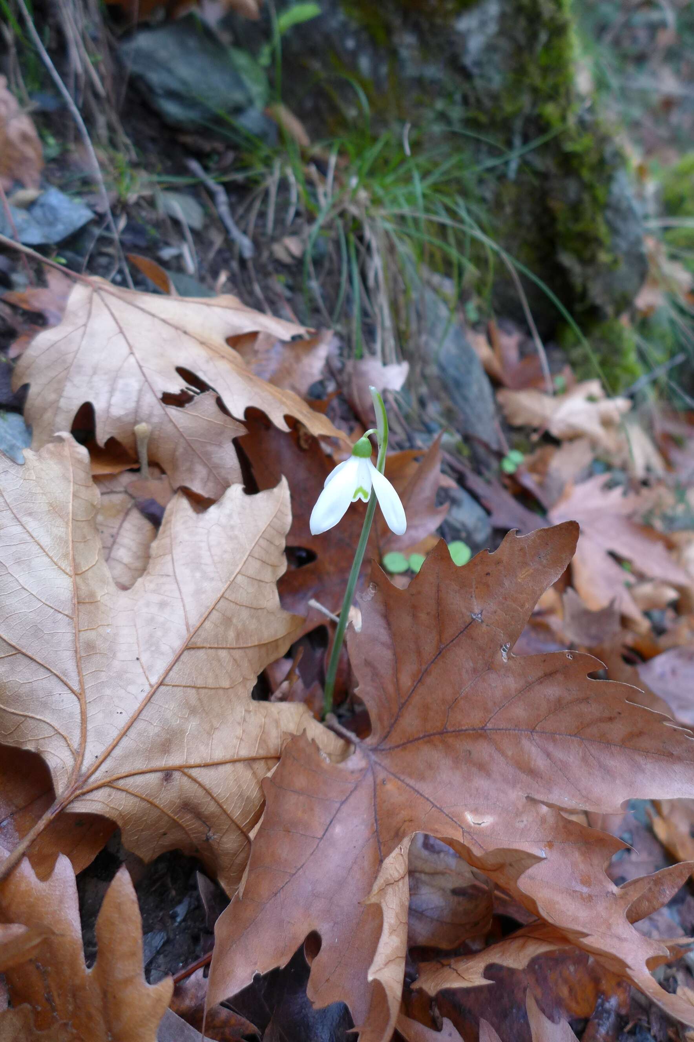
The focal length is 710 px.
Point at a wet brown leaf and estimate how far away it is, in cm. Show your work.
Pixel: (614, 538)
Edge pixels: (581, 481), (642, 621)
Size in the image = sqrt((642 - 581)^2 + (621 - 481)^2) = 153 px
Actual size: about 10.1 cm
Distance = focal length * actual size / size in the image = 710 * 10.1 / 153 = 46.9 cm
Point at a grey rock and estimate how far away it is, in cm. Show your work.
Pixel: (457, 371)
Edge pixels: (423, 292), (492, 448)
Size in the image = sqrt((492 - 423)^2 + (448 - 292)^2) = 171 px
Actual size: about 12.0 cm
Distance = focal length * actual size / size in the image = 710 * 12.0 / 171 = 49.8 cm
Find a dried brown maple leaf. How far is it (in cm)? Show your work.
Pixel: (149, 370)
Edge pixels: (27, 348), (340, 436)
Size in the image = sqrt((340 - 27)^2 + (436 - 348)^2) = 325 px
Actual size: about 13.7 cm
Distance = focal length * actual size / size in the image = 710 * 13.7 / 325 = 29.9 cm
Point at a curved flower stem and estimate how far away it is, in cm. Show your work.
Pixel: (357, 556)
Edge pixels: (323, 716), (376, 391)
Size in the image = sqrt((376 - 323)^2 + (716 - 391)^2) = 329 px
Actual size: about 11.7 cm
Distance = focal length * actual size / size in the image = 710 * 11.7 / 329 = 25.2 cm
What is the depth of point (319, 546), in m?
0.31
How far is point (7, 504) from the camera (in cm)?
23.4
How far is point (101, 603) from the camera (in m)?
0.24
